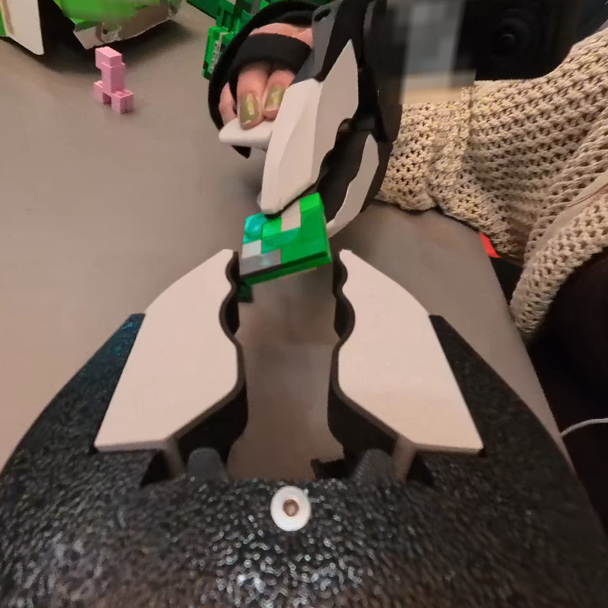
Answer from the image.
By what amount is the grey table located at column 20, row 267 deeper than the small green plate located at column 287, row 246 (mm)?
Answer:
by 41 mm
what depth is the knitted sleeve located at column 533, row 160 at
Measure in mm.
Answer:
That's 308 mm.
Can you tell me which is farther away, point column 287, row 267 or point column 501, row 169?
Answer:
I'd go with point column 501, row 169.
Distance of point column 446, row 124 from the lens (mm)?
Answer:
308 mm, roughly.
Under 90 mm from the camera, point column 31, row 301?
Answer:
no
Judge whether point column 372, row 216 lies more than 130 mm away from the camera.
Answer:
yes
How far away does point column 73, row 368 sit from the point where this was shot (mm)?
Answer:
It's about 143 mm away.
